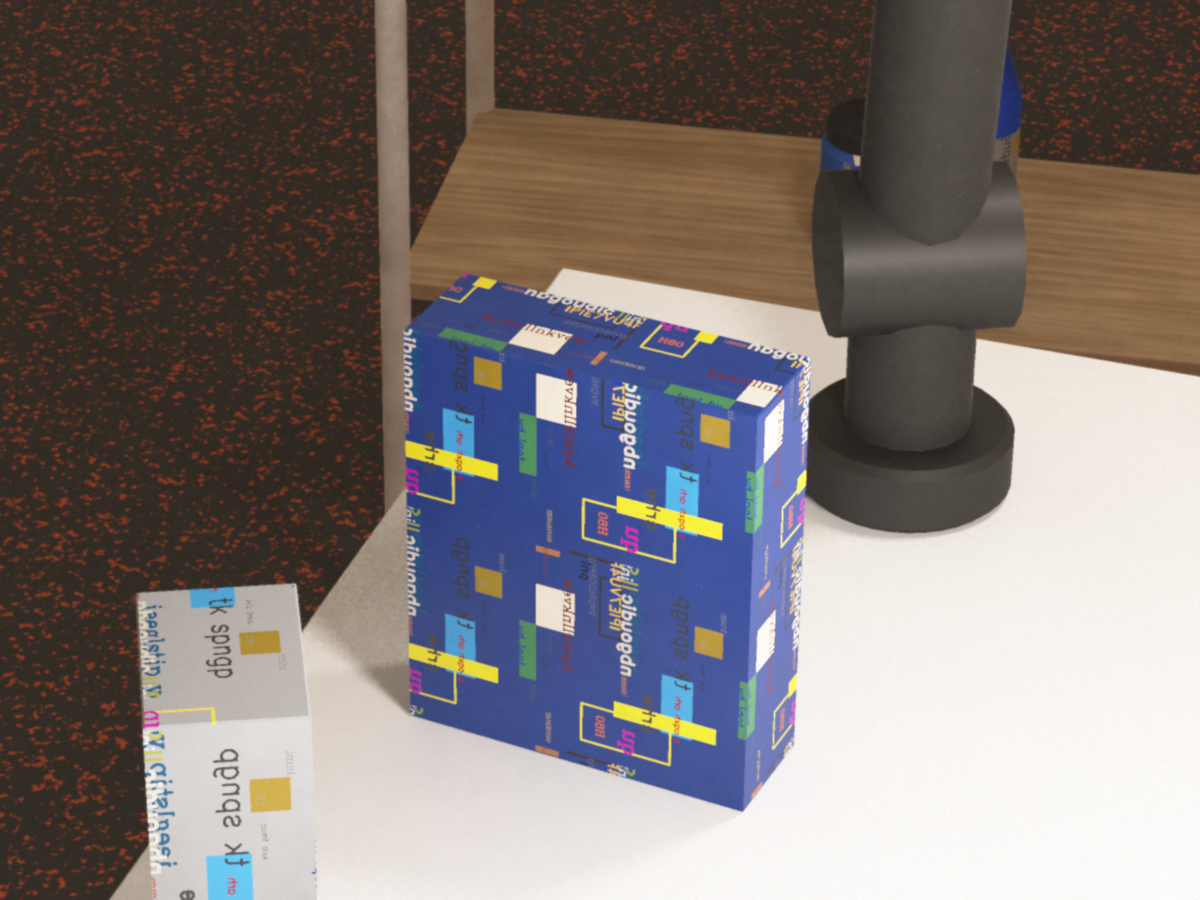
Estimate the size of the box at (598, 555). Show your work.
Real size ≈ 20.6 cm
Edges: (589, 767), (609, 308)
Size in the image = √((609 - 589)² + (767 - 308)²) = 459 px
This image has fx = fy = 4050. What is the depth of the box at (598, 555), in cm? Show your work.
Depth = focal length × real size / size in the image = 4050 × 20.6 / 459 = 181.8 cm
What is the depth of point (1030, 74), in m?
3.748
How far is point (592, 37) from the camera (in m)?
3.805
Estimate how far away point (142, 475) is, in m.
3.127
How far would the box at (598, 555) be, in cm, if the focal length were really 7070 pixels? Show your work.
Depth = focal length × real size / size in the image = 7070 × 20.6 / 459 = 317.3 cm
